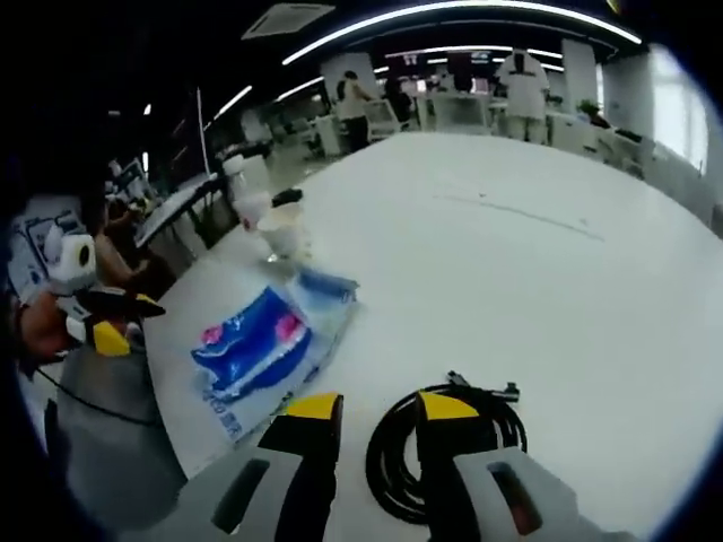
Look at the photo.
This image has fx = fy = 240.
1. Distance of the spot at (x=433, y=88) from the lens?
8.3 feet
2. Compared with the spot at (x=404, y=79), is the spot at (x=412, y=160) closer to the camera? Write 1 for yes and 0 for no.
1
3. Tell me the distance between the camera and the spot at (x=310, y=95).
11.8 feet
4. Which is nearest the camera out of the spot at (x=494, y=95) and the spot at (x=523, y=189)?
the spot at (x=523, y=189)
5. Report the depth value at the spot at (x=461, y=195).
1.3 feet
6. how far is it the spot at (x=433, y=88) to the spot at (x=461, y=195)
11.3 feet
